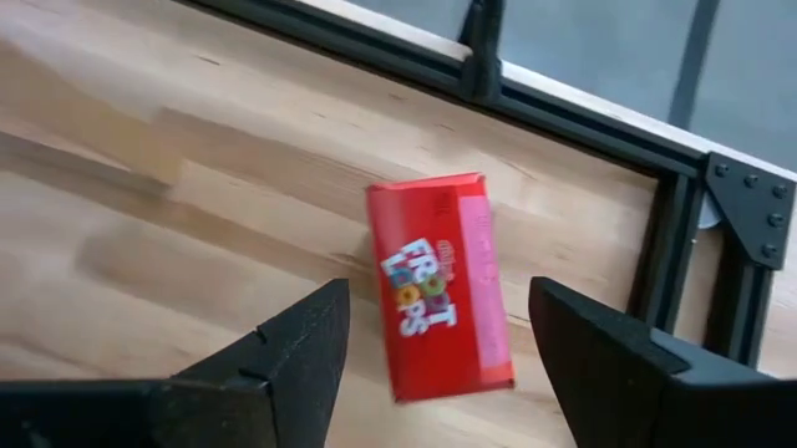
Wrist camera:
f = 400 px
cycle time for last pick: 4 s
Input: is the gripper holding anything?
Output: No, the gripper isn't holding anything.
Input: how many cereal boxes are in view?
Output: There is one cereal box.
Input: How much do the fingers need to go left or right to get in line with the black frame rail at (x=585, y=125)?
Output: 11.1 centimeters to the right
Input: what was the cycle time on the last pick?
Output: The last pick's cycle time was 4 s.
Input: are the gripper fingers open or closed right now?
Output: open
